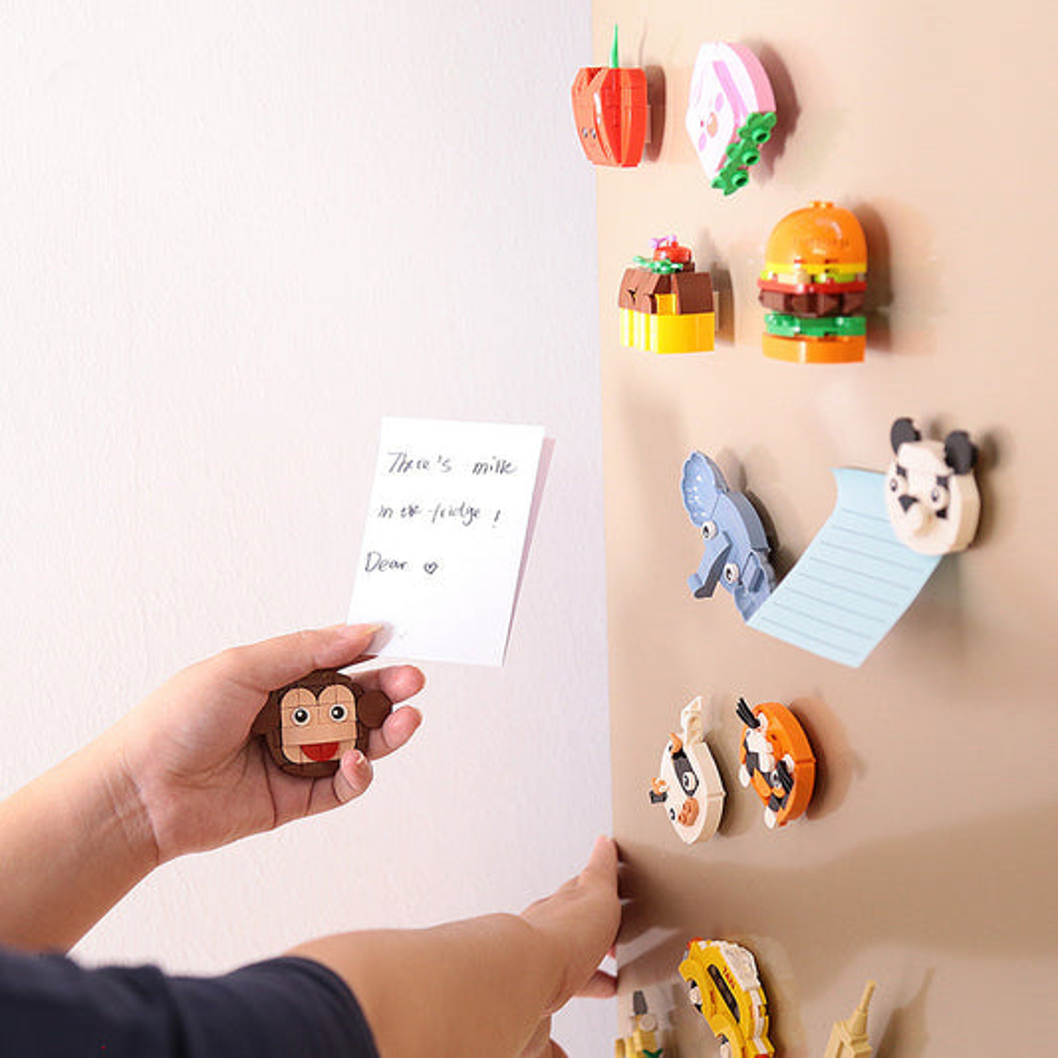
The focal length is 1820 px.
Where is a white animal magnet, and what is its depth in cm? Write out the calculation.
Location: (689, 781)
Opposite edges: (685, 705), (693, 840)
Apparent size = sqrt((693 - 685)^2 + (840 - 705)^2) = 135 px
Real size ≈ 6.0 cm
Depth = focal length * real size / apparent size = 1820 * 6.0 / 135 = 80.9 cm
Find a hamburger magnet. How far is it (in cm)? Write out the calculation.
Location: (814, 286)
Opposite edges: (812, 362), (818, 203)
Apparent size = sqrt((818 - 812)^2 + (362 - 203)^2) = 159 px
Real size ≈ 5.6 cm
Depth = focal length * real size / apparent size = 1820 * 5.6 / 159 = 64.1 cm
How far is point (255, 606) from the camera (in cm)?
97.2
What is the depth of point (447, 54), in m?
0.921
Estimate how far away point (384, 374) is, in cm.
95.6
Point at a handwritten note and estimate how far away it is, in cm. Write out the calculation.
Location: (447, 536)
Opposite edges: (423, 660), (467, 423)
Apparent size = sqrt((467 - 423)^2 + (660 - 423)^2) = 241 px
Real size ≈ 10.9 cm
Depth = focal length * real size / apparent size = 1820 * 10.9 / 241 = 82.3 cm
